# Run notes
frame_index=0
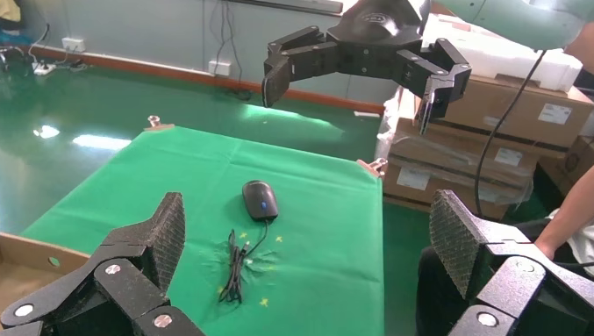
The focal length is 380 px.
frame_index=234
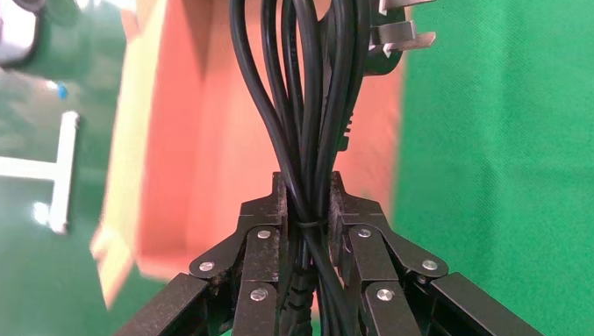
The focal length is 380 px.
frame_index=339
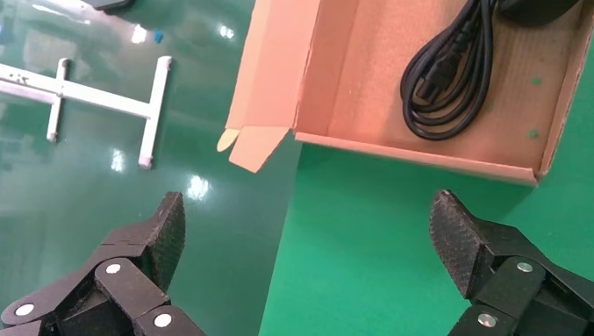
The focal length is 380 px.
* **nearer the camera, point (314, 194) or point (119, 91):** Point (314, 194)
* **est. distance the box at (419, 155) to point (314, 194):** 14 cm
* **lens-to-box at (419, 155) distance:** 23 cm
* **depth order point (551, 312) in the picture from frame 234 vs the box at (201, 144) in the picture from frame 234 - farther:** The box at (201, 144) in the picture from frame 234
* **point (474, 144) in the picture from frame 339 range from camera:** 28 cm
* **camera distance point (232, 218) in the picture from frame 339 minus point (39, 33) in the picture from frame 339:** -73 cm
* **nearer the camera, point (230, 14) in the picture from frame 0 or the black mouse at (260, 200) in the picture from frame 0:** The black mouse at (260, 200) in the picture from frame 0
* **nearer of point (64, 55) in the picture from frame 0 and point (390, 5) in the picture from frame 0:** Point (390, 5) in the picture from frame 0
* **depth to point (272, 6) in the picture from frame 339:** 44 cm
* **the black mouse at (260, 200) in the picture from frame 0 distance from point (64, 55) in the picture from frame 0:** 325 cm
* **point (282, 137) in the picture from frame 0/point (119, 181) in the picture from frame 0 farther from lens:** Point (282, 137) in the picture from frame 0
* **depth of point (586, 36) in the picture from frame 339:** 22 cm
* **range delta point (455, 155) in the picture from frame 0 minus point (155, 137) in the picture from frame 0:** 88 cm
